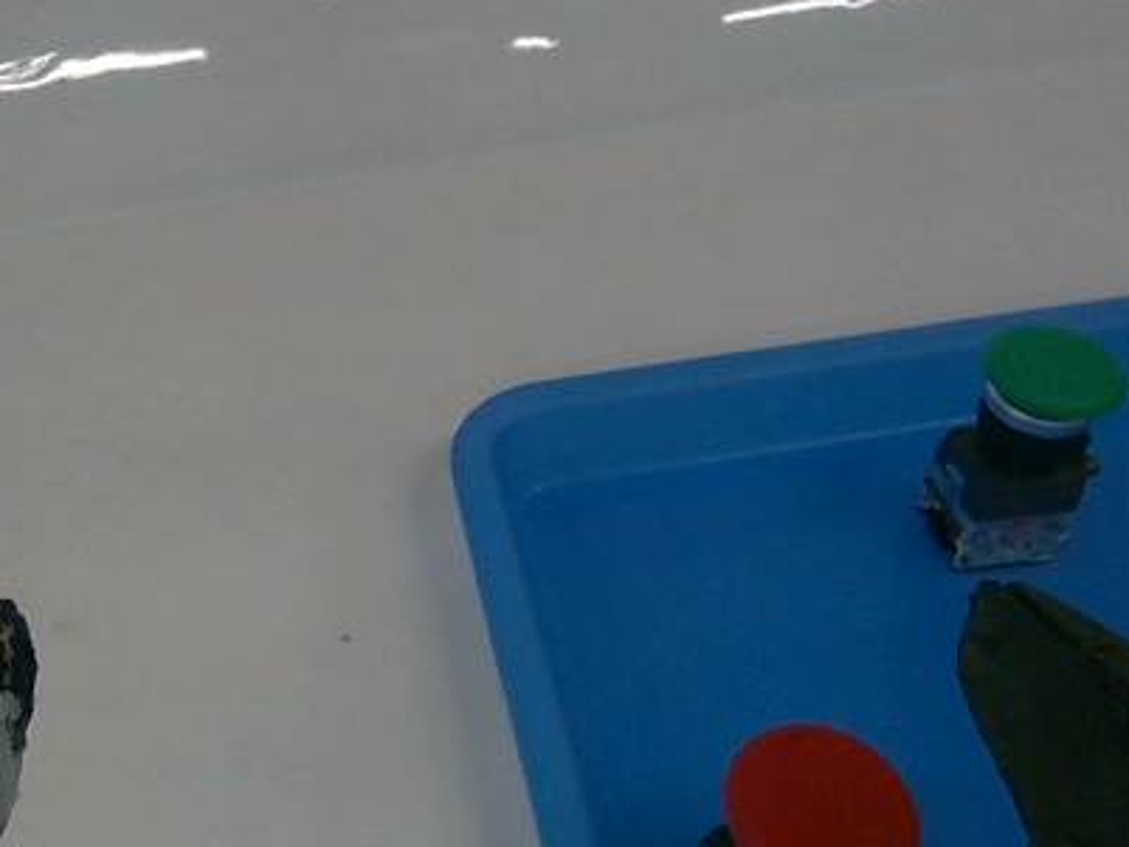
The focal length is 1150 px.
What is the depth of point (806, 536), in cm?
37.7
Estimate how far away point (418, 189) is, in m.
0.564
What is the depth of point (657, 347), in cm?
46.0
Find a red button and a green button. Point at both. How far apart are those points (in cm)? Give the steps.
Red button: at (823, 817), depth ~ 22.9 cm
Green button: at (1048, 372), depth ~ 32.0 cm
Offset across the image ~ 13.2 cm
Depth offset = 32.0 - 22.9 = 9.1 cm
Straight-line distance = sqrt(offset across the image**2 + depth offset**2) = sqrt(13.2**2 + 9.1**2) = 16.0 cm
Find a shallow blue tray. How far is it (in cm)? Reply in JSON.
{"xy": [710, 564], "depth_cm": 37.2}
